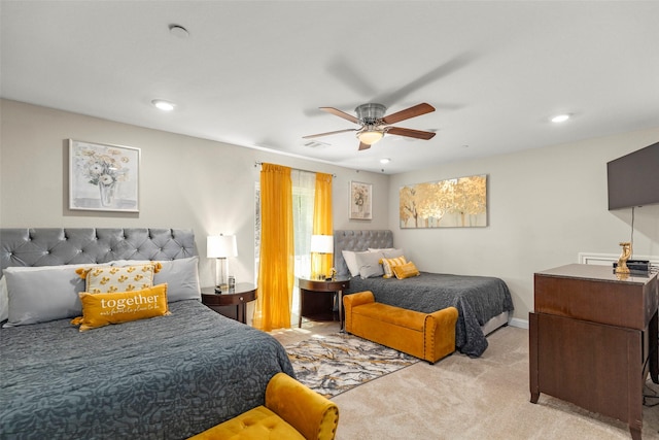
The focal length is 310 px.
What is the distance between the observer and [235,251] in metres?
3.68

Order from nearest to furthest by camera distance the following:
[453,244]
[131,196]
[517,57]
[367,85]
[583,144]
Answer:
[517,57]
[367,85]
[131,196]
[583,144]
[453,244]

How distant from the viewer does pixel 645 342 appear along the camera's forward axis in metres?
2.20

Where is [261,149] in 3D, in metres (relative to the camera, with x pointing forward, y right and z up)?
(4.34, -0.95, 0.98)

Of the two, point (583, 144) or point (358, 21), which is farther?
point (583, 144)

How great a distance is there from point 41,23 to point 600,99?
13.4 feet

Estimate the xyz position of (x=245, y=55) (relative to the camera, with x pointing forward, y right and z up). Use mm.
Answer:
(2029, -547, 1075)

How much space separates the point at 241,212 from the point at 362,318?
2110 mm

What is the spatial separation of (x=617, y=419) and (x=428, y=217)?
3.62m

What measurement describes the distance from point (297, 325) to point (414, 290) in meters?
1.80

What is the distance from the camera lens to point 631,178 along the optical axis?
10.6 ft

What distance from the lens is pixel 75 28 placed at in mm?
1766

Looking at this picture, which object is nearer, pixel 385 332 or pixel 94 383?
pixel 94 383

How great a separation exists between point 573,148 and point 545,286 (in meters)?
2.61

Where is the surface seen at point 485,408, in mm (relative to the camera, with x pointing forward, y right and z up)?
(2414, 1210, -1462)

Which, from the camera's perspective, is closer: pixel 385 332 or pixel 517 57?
pixel 517 57

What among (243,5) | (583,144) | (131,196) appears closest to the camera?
(243,5)

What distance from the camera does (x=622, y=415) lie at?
2053 mm

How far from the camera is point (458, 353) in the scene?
349cm

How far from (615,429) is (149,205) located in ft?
14.6

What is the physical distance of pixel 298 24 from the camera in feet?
5.65

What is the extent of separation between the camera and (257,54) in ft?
6.61

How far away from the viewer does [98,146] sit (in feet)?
10.1
